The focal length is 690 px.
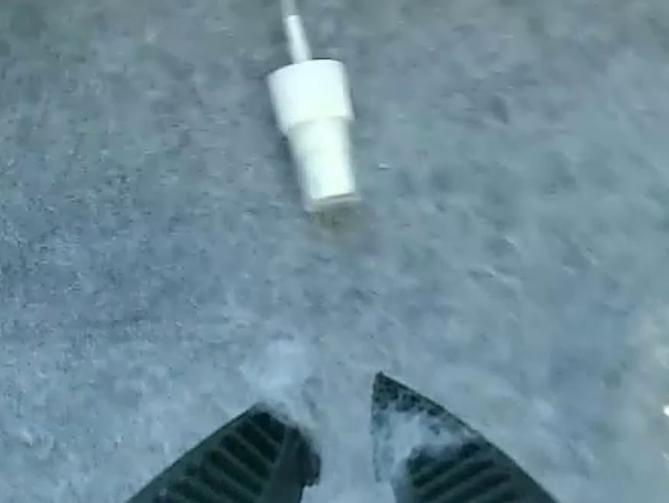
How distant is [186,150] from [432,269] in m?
0.091

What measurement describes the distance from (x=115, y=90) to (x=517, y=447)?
17.6 cm

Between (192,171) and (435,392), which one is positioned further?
(192,171)

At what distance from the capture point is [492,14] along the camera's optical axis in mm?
216

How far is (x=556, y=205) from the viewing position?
0.207 meters

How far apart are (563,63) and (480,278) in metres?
0.069

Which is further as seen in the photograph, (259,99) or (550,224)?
(259,99)

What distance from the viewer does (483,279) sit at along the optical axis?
8.24 inches

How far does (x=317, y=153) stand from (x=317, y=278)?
40 millimetres

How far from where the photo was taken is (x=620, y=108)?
0.206 m

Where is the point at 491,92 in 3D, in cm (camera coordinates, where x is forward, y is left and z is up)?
(21.4, -4.8, 4.9)

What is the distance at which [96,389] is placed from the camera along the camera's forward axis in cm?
23.2

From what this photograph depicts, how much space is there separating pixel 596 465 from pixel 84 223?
182 mm

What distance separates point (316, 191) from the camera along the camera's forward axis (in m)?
0.207

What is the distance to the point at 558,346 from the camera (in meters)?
0.203

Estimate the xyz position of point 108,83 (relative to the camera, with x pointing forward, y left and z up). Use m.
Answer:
(0.240, 0.077, 0.057)

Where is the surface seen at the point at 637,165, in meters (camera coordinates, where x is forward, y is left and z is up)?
(0.203, -0.089, 0.025)

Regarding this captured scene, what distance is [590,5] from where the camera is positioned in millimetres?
211

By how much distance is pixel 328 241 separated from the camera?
22.0 cm

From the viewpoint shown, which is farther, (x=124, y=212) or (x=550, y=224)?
(x=124, y=212)

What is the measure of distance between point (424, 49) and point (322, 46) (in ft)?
0.108
